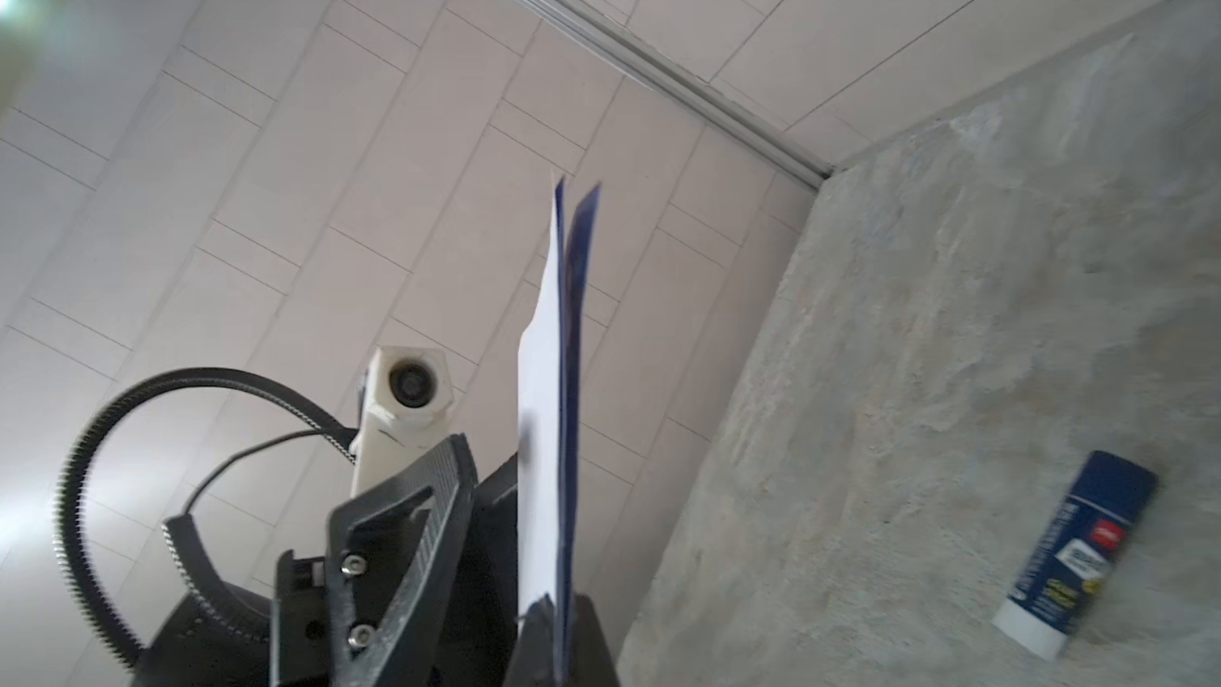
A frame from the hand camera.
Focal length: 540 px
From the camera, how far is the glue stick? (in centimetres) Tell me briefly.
Estimated at 26.0 cm.
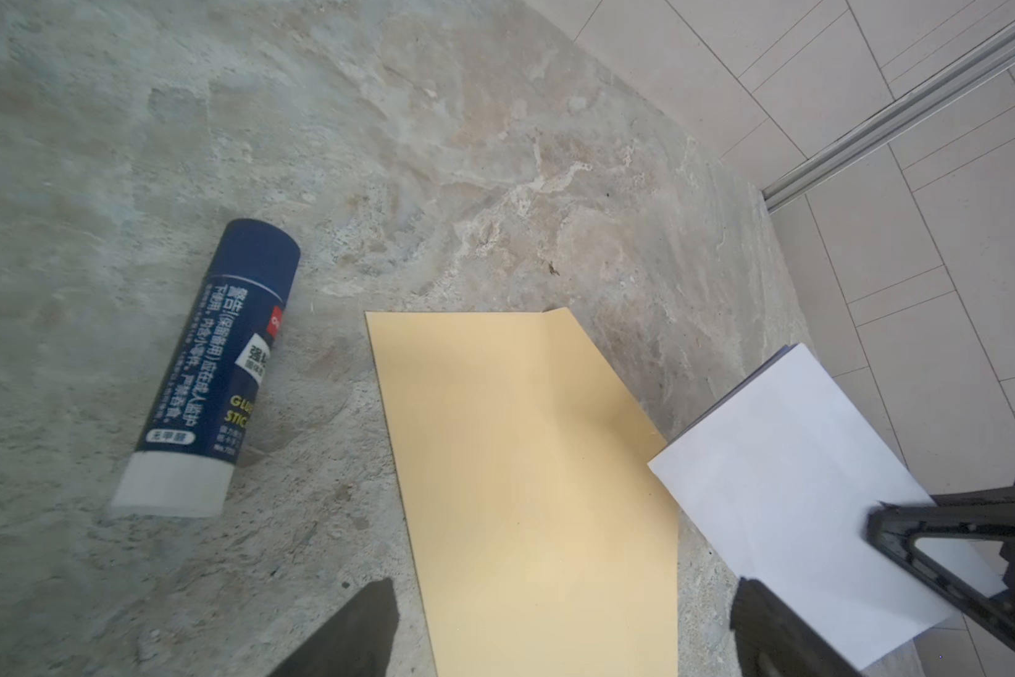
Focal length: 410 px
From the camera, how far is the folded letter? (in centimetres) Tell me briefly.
Estimated at 18.5 cm.
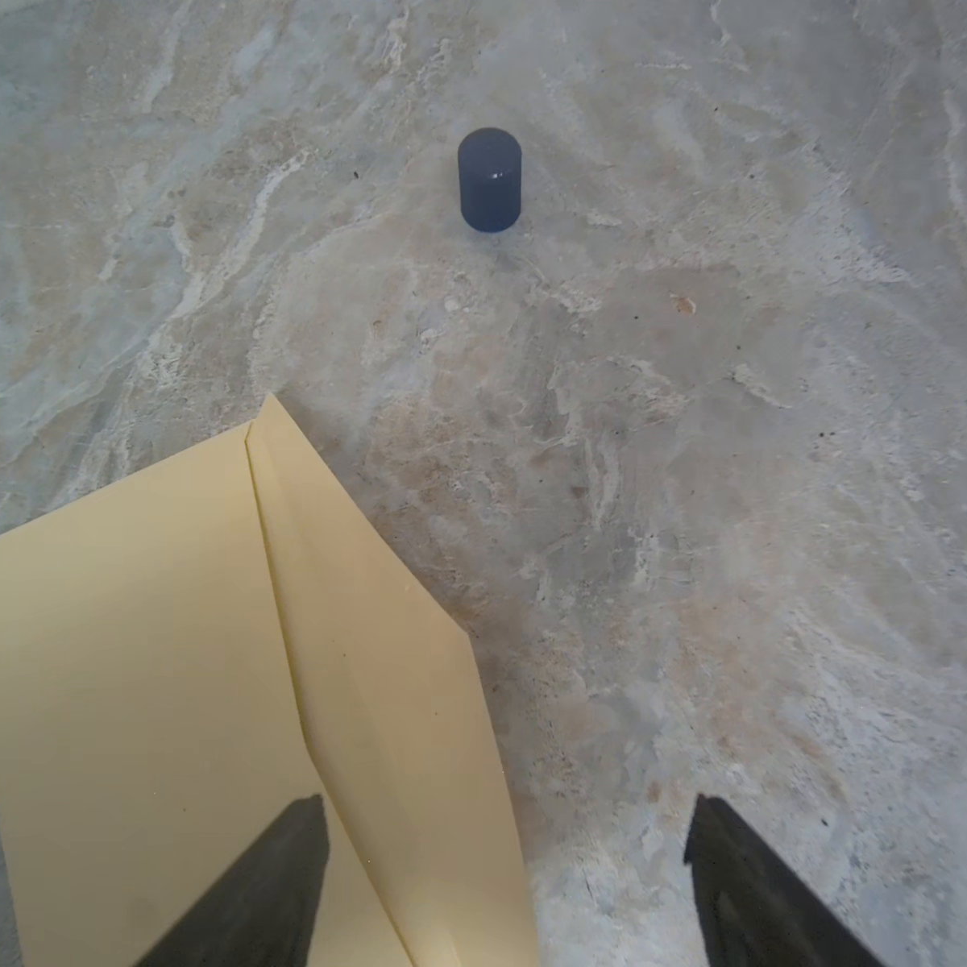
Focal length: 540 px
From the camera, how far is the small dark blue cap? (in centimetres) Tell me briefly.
Estimated at 20.8 cm.
